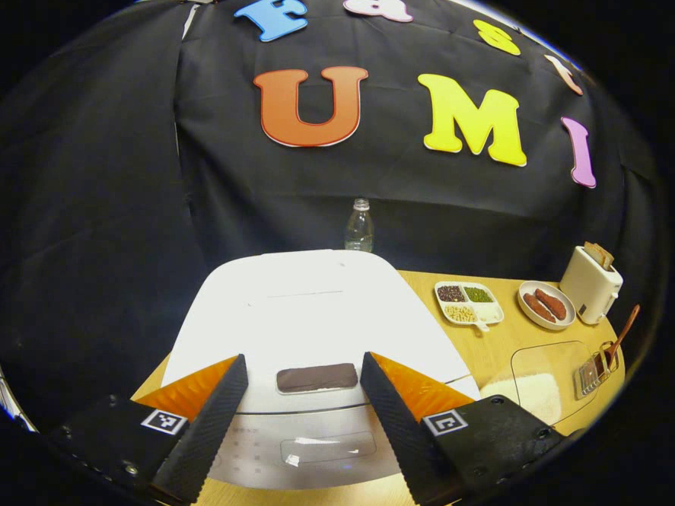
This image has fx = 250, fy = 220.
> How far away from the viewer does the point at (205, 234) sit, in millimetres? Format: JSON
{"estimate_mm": 702}
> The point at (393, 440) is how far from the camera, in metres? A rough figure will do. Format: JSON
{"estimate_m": 0.08}
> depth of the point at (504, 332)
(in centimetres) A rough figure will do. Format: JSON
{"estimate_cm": 37}
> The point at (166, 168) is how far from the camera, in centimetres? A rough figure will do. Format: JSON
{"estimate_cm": 53}
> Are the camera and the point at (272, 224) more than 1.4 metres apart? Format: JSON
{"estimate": false}
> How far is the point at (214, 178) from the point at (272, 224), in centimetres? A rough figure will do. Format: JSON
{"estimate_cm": 25}
